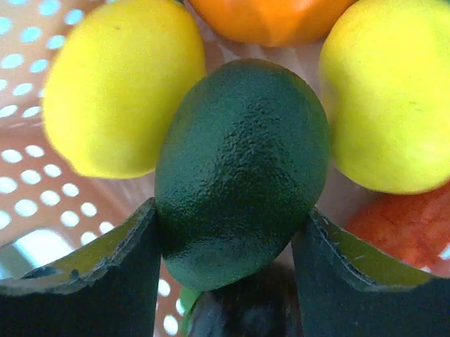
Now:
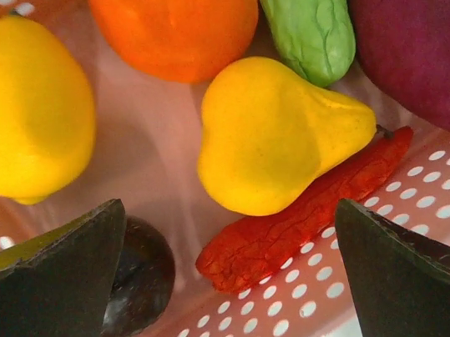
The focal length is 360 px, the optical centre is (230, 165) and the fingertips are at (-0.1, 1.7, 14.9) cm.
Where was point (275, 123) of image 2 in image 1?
[431, 65]
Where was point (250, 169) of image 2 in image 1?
[403, 132]
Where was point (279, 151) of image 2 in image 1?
[442, 102]
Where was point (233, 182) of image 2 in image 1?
[379, 152]
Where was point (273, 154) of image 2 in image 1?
[434, 107]
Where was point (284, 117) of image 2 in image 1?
[441, 56]
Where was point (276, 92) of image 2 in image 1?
[427, 25]
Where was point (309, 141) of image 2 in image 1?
out of view
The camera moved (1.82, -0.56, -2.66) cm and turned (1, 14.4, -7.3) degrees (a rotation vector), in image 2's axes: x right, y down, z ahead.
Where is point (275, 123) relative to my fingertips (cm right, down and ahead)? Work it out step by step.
In image 1: (431, 65)
Lens distortion: small
With the camera's turn undone = (431, 65) rotated by (-1, -14.4, 7.3) degrees = (334, 100)
Disparity in x = 334 − 275 = 59 px
Pixels from centre = 334 − 230 = 104 px
Depth = (focal length × move right − pixels from centre × move ahead) / disparity = (360 × 1.82 − 104 × (-2.66)) / 59 = (655.2 − (-276.64)) / 59 = 931.84 / 59 = 15.8 cm
Right of the camera = (x − centre x) × depth / focal length = (275 − 230) × 15.8 / 360 = 2.0 cm
Down from the camera = (y − centre y) × depth / focal length = (123 − 165) × 15.8 / 360 = -1.8 cm
Offset = (right, down, depth) − fingertips = (2.0, -1.8, 15.8) − (-0.1, 1.7, 14.9) = (2.1, -3.5, 0.9) cm
Between the fingers? no
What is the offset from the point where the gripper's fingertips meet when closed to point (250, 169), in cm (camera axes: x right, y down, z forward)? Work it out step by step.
In image 1: (403, 132)
Lens distortion: small
With the camera's turn undone = (403, 132) rotated by (-1, -14.4, 7.3) degrees = (304, 156)
Disparity in x = 304 − 250 = 54 px
Pixels from centre = 304 − 230 = 74 px
Depth = (focal length × move right − pixels from centre × move ahead) / disparity = (360 × 1.82 − 74 × (-2.66)) / 54 = (655.2 − (-196.84)) / 54 = 852.04 / 54 = 15.8 cm
Right of the camera = (x − centre x) × depth / focal length = (250 − 230) × 15.8 / 360 = 0.9 cm
Down from the camera = (y − centre y) × depth / focal length = (169 − 165) × 15.8 / 360 = 0.2 cm
Offset = (right, down, depth) − fingertips = (0.9, 0.2, 15.8) − (-0.1, 1.7, 14.9) = (1.0, -1.5, 0.9) cm
Between the fingers? no
